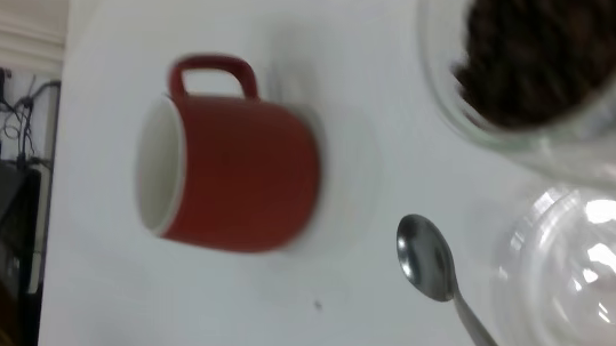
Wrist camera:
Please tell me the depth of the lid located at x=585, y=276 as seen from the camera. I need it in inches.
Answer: ~10.1 in
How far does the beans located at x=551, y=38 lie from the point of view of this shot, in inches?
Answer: ~7.5 in
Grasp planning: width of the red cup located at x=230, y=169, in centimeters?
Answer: ~11.0 cm
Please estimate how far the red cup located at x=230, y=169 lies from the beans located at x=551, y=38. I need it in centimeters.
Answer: ~20.3 cm
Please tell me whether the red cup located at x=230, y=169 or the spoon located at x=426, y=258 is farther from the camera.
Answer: the red cup
